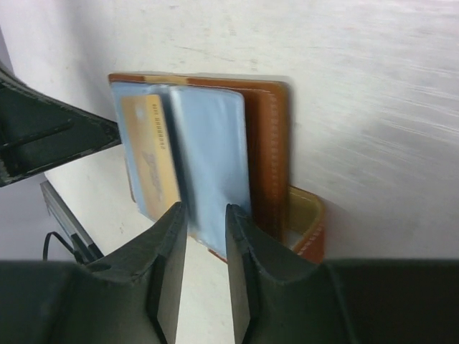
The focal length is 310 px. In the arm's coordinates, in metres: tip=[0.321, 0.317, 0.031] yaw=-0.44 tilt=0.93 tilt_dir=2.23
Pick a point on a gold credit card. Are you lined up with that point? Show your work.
Gold credit card: at (143, 107)
Spot straight below the gripper: (221, 201)
Offset right in the picture ≈ -0.064 m
Offset up in the picture ≈ 0.034 m
Picture right, in the arm's axes = (cos(yaw), sin(yaw)) = (cos(-0.44), sin(-0.44)) = (0.905, -0.426)
Picture up, in the arm's axes = (-sin(yaw), cos(yaw)) = (0.426, 0.905)
Move = offset right × picture right + offset up × picture up = -0.064 × (0.905, -0.426) + 0.034 × (0.426, 0.905) = (-0.043, 0.058) m
Goal = tip + move = (0.321, 0.317) + (-0.043, 0.058) = (0.278, 0.375) m
Length of the move = √((-0.043)² + 0.058²) = 0.072 m
Lined up (within 0.02 m)? 0.072 ≥ 0.02, so no
